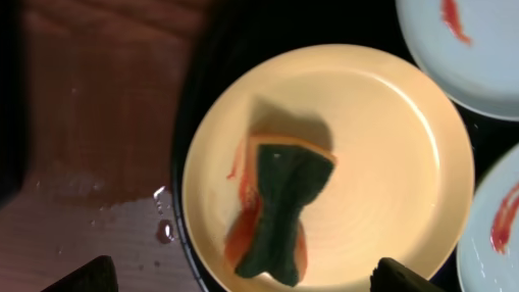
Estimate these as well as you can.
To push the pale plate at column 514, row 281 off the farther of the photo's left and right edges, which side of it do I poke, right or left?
right
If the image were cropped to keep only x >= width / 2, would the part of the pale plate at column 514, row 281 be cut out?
no
